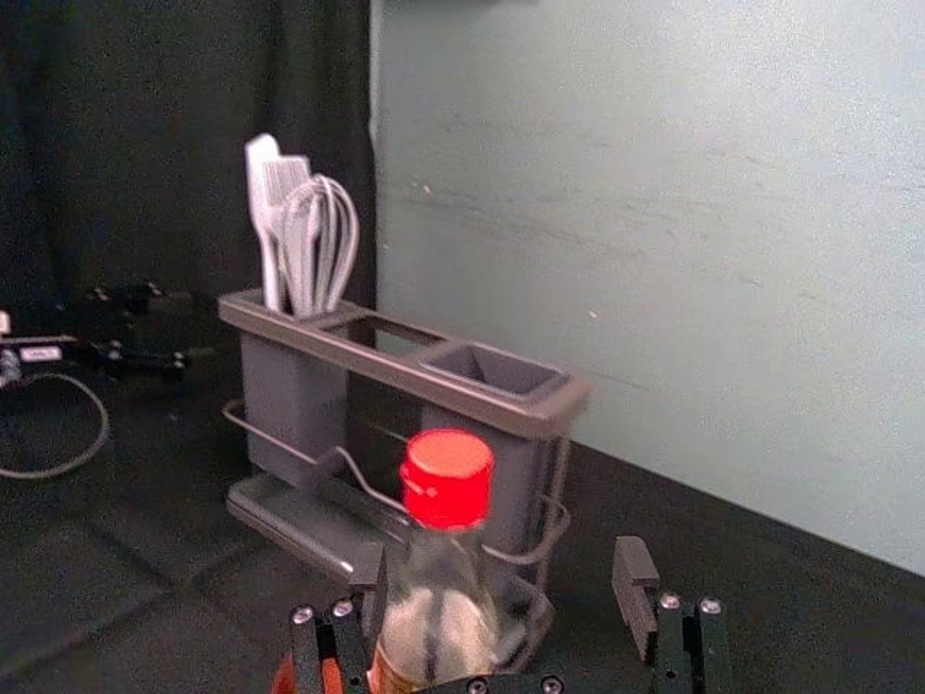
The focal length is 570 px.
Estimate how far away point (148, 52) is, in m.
0.774
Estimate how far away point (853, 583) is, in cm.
39.7
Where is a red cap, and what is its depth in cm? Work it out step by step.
Pixel: (448, 466)
Endpoints: (439, 529), (451, 430)
Span in pixels = √((451 - 439)² + (529 - 430)²) = 100 px
Actual span ≈ 3.5 cm
Distance = focal length × actual span / span in pixels = 570 × 3.5 / 100 = 19.9 cm
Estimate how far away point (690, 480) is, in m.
0.806
